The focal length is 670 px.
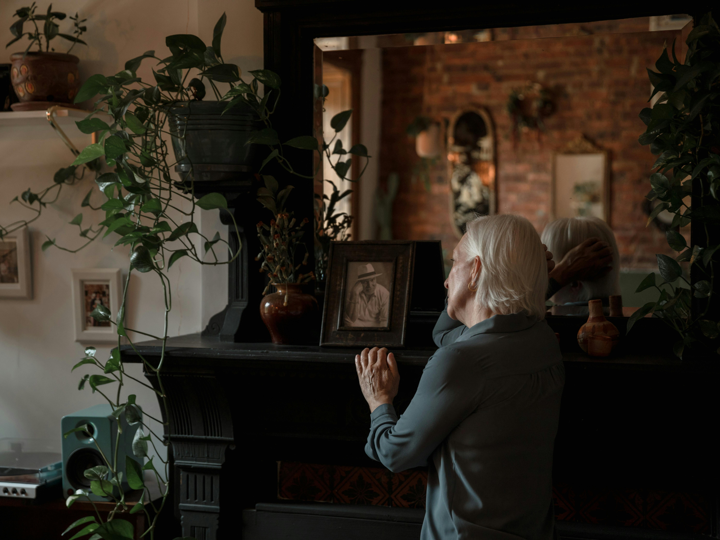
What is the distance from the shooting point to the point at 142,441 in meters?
2.04

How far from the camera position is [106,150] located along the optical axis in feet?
6.46

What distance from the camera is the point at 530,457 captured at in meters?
1.49

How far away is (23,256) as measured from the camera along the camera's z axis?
2.72 metres

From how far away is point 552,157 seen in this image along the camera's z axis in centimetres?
259

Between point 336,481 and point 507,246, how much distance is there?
3.73ft

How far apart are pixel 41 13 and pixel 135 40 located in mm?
438

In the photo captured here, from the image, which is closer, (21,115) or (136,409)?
(136,409)

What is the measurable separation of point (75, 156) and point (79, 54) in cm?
39

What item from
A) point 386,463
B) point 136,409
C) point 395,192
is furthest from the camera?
point 395,192

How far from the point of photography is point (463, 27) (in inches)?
84.3

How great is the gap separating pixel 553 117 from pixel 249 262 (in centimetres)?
130

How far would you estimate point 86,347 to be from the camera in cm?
266

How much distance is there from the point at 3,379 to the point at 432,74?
2132 millimetres

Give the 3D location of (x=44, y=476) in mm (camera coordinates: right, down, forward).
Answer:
(-1122, 733, 2388)

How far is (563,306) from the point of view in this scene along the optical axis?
2070mm

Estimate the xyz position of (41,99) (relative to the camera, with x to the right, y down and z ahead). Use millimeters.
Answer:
(-1181, -631, 2488)

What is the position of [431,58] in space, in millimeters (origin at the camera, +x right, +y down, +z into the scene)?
(242, -713, 2239)

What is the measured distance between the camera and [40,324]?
9.00ft

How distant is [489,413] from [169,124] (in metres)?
1.33

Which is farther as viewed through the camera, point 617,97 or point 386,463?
point 617,97

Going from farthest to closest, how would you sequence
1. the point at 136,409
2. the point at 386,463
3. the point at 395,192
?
1. the point at 395,192
2. the point at 136,409
3. the point at 386,463

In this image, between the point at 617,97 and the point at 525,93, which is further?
the point at 525,93
